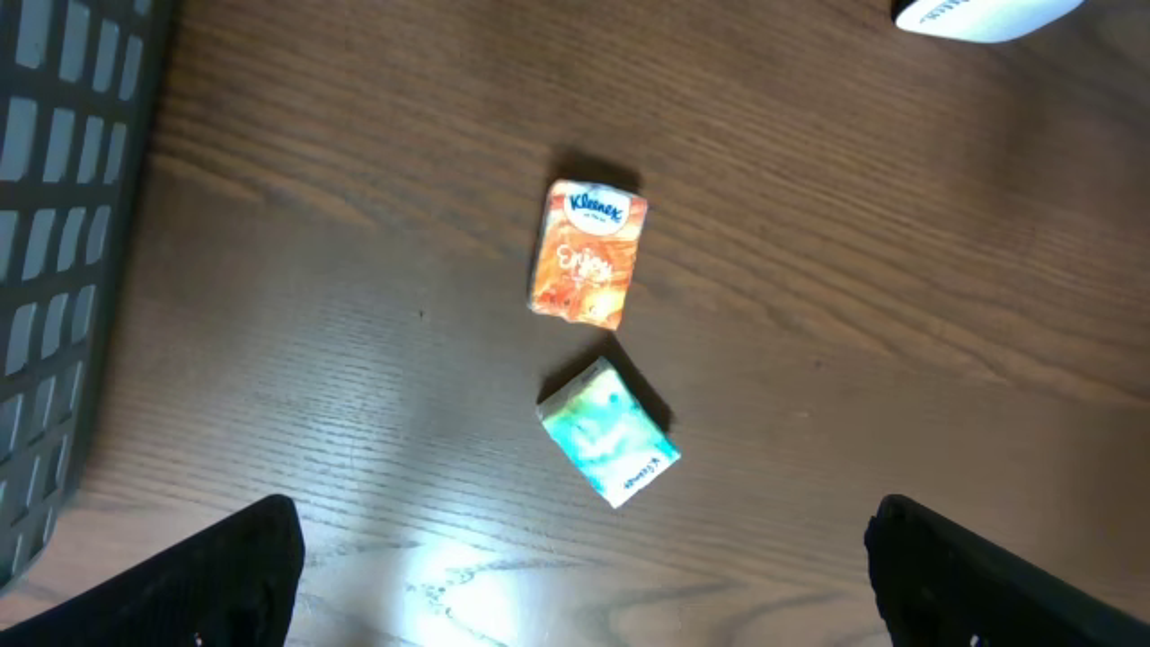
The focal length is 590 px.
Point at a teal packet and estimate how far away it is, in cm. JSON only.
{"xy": [604, 432], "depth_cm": 33.2}
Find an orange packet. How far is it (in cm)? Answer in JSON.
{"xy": [593, 214], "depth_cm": 31.0}
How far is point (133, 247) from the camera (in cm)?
29.9
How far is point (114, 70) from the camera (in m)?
0.226
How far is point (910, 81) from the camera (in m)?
0.366
